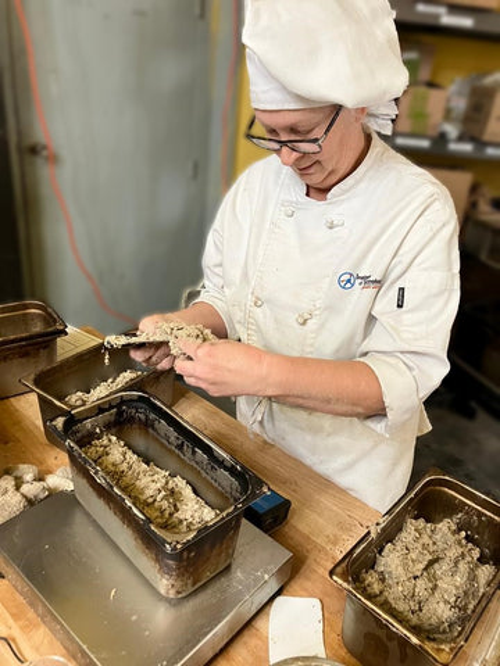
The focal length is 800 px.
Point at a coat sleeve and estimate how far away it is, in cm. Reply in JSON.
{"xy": [414, 314], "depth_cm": 115.7}
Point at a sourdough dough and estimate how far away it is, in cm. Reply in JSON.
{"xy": [150, 486], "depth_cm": 107.2}
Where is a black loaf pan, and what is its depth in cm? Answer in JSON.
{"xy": [177, 458], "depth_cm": 112.8}
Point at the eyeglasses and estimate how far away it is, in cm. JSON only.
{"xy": [292, 142], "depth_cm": 115.1}
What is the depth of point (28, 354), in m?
1.393
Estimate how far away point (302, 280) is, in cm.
128.9
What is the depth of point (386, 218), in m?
1.199
